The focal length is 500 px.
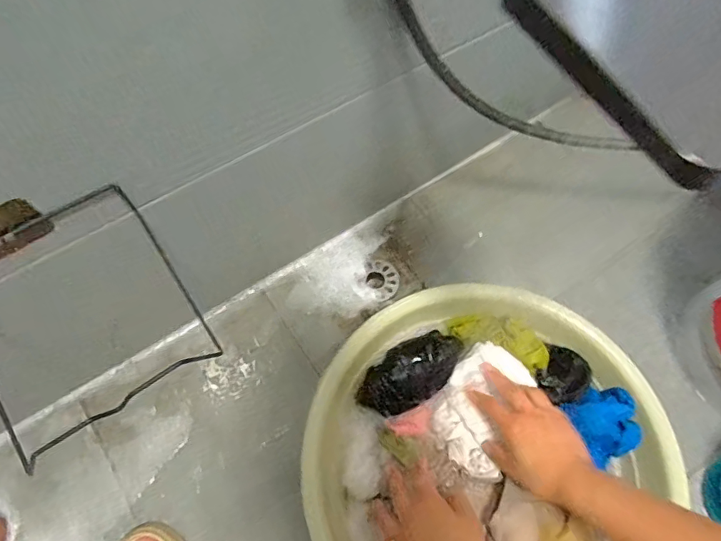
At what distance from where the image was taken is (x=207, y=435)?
68.3 cm

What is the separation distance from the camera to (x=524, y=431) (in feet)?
1.644

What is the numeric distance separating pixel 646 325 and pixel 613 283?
0.260 ft

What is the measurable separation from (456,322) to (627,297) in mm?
348

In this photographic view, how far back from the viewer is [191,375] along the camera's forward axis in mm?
692

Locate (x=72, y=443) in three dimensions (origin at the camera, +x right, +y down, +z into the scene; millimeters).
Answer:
(-375, 226, 646)

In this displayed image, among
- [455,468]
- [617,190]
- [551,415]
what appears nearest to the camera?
[551,415]

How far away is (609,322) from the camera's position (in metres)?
0.796

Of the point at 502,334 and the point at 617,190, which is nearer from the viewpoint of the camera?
the point at 502,334

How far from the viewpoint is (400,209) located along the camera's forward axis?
83.2 cm

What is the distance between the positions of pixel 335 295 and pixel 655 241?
0.504m

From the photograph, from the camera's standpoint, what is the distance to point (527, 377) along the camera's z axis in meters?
0.588

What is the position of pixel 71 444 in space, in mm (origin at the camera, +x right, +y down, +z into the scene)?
(-376, 226, 646)

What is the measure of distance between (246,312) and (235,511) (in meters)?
0.269

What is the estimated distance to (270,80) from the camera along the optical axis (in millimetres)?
664

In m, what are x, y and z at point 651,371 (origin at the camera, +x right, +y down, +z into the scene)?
(0.445, 0.154, 0.760)

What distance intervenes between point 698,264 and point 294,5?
26.98 inches

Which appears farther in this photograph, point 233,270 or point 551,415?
point 233,270

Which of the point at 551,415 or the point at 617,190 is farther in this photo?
the point at 617,190

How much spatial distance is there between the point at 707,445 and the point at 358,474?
0.512 m

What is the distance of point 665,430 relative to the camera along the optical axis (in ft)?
1.782

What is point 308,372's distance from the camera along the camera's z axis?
2.410ft

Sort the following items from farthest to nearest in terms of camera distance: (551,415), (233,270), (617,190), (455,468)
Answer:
(617,190)
(233,270)
(455,468)
(551,415)
